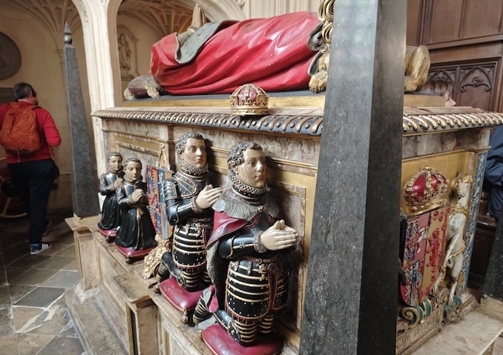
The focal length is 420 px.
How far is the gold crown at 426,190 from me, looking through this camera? ~2.02 meters
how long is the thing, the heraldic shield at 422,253 ~0.49 meters
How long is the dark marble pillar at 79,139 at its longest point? ~1.69 meters
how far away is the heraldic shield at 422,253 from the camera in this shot ~2.11 meters
